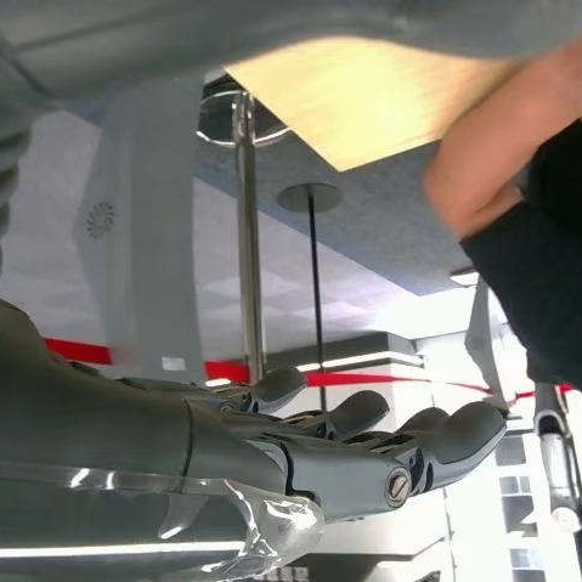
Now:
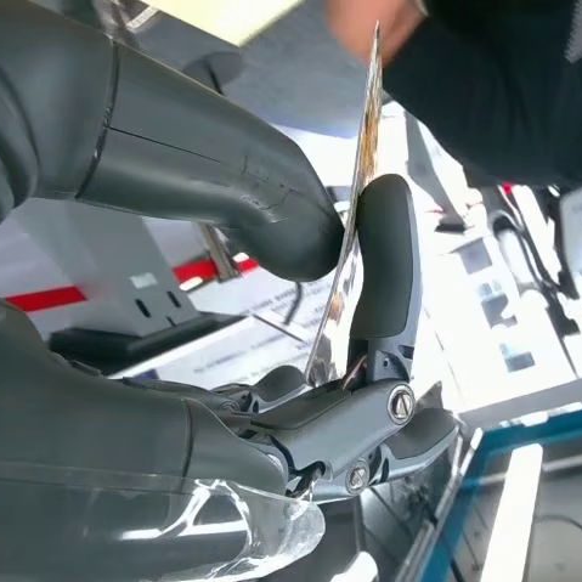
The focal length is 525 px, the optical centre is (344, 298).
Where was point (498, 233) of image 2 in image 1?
[544, 434]
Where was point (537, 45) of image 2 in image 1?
out of view
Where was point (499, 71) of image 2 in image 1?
out of view
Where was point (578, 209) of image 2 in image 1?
out of view
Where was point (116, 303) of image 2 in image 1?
[137, 377]
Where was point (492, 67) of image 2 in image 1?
out of view
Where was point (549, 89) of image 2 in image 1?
out of view
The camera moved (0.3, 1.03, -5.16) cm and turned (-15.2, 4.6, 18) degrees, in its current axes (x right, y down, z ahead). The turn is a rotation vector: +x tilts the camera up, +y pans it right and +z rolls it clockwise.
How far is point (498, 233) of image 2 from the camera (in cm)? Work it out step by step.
Same point in image 1: (544, 434)
Lens distortion: small
Corrected for the turn = (544, 434) rotated by (15.2, -4.6, -18) degrees = (504, 234)
Shift in x = 504 - 498 = 6 px, too small to triangulate
Depth ≈ 188.3 cm
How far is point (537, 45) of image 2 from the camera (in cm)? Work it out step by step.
Same point in image 1: out of view, so can't triangulate
Depth ≈ 69.2 cm
